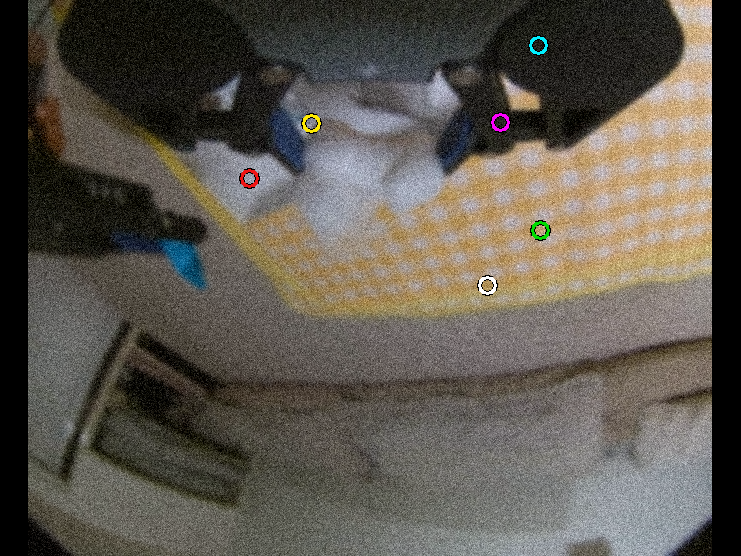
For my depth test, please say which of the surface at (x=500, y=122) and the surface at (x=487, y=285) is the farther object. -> The surface at (x=487, y=285).
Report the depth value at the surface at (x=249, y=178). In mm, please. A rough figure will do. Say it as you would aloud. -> Three hundred eighty-seven millimetres.
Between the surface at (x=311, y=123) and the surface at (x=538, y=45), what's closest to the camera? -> The surface at (x=538, y=45).
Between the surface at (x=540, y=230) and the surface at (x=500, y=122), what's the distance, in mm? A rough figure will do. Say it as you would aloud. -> Three hundred thirteen millimetres.
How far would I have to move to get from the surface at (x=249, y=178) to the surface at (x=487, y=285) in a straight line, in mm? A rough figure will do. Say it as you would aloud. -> Three hundred fifty-seven millimetres.
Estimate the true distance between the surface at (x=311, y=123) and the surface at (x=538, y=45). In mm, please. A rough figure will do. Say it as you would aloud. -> Two hundred ninety-three millimetres.
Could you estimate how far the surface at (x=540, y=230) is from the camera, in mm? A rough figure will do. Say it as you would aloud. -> Three hundred forty-five millimetres.
